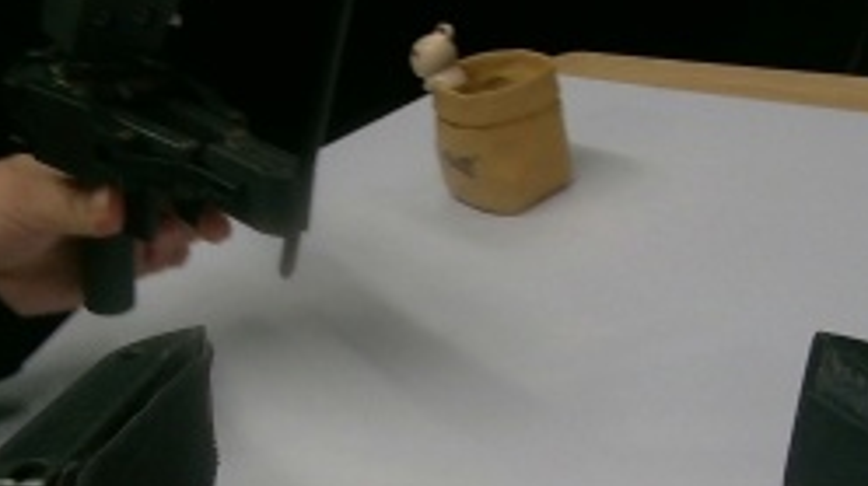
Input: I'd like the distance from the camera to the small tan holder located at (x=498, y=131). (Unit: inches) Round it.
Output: 17 in
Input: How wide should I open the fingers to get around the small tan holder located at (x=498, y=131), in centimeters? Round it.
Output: 7 cm
